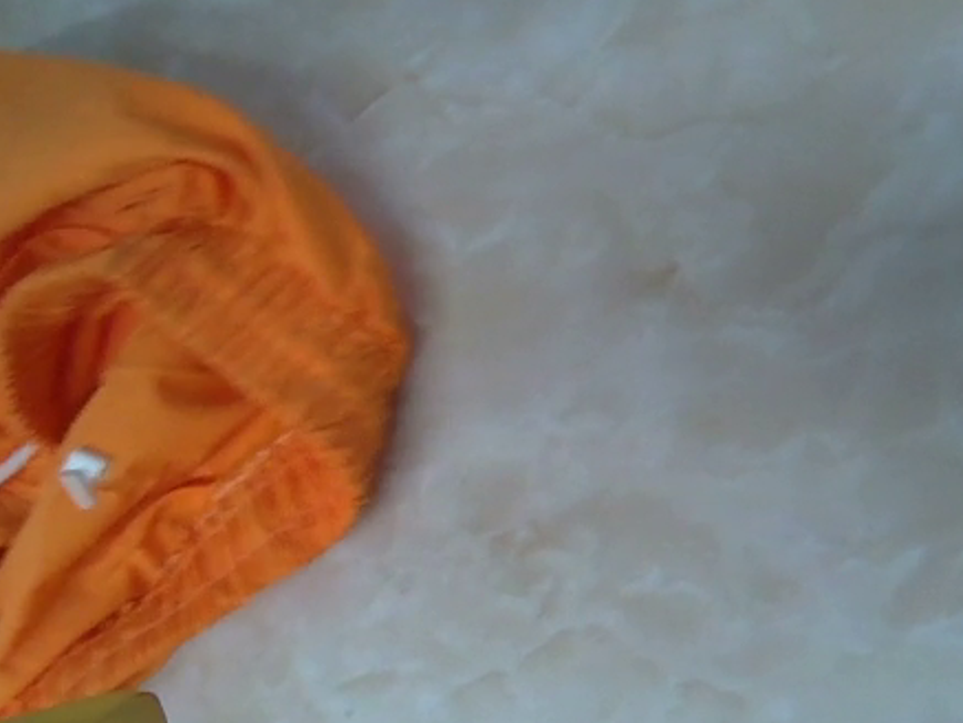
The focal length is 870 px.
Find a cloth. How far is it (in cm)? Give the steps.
Location: (146, 344)
Opposite edges: (146, 78), (146, 675)
Apparent size = 675 − 78 = 597 px
Real size ≈ 19.2 cm
Depth = focal length × real size / apparent size = 870 × 19.2 / 597 = 28.0 cm
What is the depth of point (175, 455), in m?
0.273
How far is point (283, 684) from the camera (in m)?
0.276
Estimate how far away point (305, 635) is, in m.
0.277
